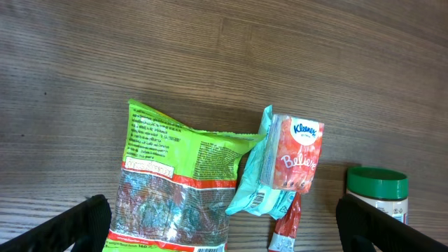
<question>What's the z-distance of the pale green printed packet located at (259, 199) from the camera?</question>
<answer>The pale green printed packet located at (259, 199) appears at a camera distance of 246 mm.</answer>
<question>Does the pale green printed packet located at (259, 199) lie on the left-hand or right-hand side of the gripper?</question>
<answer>The lateral correction needed for the pale green printed packet located at (259, 199) is to the right.</answer>
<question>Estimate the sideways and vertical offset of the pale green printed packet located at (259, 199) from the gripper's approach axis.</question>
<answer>The alignment correction needed for the pale green printed packet located at (259, 199) in the gripper's frame is 38 mm right and 107 mm down.</answer>
